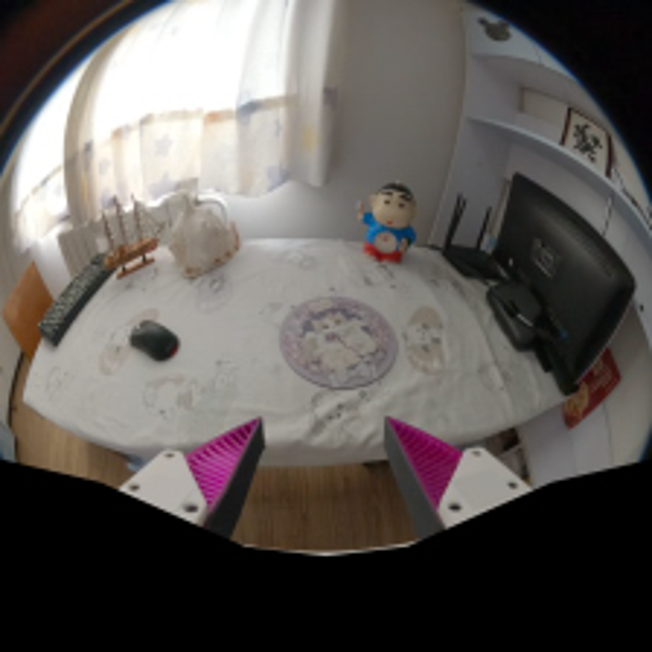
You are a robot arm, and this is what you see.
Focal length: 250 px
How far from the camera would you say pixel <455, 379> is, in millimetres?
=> Around 446 millimetres
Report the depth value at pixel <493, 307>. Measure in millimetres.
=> Around 595 millimetres
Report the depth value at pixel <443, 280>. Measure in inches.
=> Around 26.5 inches
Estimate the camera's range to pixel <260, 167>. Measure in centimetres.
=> Around 63.5 centimetres
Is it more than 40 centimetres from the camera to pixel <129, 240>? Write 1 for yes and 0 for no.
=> 1
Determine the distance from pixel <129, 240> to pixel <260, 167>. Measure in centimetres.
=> Around 43.6 centimetres
